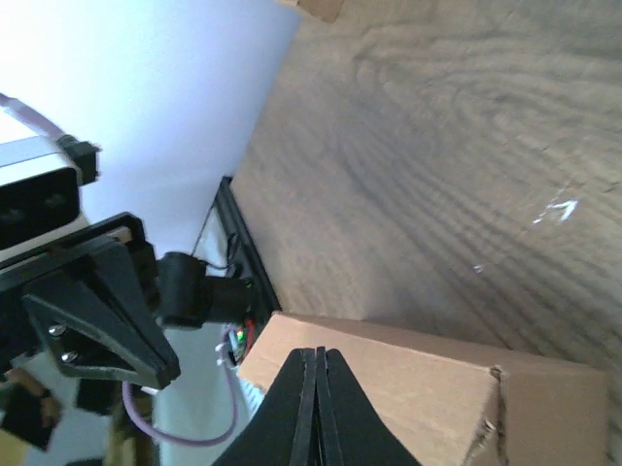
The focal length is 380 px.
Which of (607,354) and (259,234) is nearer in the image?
(607,354)

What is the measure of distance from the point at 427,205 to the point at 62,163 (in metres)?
0.243

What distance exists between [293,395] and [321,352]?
0.022 meters

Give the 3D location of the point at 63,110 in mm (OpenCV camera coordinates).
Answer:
(-381, -191, 583)

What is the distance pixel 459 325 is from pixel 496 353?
0.067 meters

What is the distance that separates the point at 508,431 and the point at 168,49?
0.647 metres

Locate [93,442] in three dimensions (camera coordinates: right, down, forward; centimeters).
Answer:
(-171.2, 166.5, 298.1)

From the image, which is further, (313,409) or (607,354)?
(607,354)

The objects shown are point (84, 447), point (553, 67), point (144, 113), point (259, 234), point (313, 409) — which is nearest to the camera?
point (313, 409)

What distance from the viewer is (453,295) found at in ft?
0.869

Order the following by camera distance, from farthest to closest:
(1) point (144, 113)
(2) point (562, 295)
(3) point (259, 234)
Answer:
(1) point (144, 113) → (3) point (259, 234) → (2) point (562, 295)

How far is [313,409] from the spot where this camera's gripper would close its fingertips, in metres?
0.028

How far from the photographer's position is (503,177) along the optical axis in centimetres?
24.9

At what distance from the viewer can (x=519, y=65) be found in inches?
9.97

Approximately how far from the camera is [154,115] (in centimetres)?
63.4

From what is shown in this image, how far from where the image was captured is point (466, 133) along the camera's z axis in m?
0.280

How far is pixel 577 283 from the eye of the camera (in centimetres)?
20.2

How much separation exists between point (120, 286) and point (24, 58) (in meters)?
0.527

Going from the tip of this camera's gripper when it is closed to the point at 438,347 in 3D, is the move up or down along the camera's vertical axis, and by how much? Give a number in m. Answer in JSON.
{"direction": "down", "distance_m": 0.025}

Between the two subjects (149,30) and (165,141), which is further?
(165,141)

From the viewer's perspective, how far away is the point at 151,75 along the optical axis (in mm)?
598

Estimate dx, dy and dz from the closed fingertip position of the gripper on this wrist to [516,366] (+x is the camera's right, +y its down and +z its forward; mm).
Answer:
(84, 21, 59)

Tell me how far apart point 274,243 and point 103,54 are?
0.387 metres

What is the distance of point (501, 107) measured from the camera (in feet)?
0.851

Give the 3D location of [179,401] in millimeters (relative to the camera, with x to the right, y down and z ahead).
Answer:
(-250, 325, 725)

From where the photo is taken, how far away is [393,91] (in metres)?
0.359

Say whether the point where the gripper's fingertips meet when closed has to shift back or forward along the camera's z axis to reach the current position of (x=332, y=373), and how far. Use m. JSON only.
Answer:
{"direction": "back", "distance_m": 0.018}
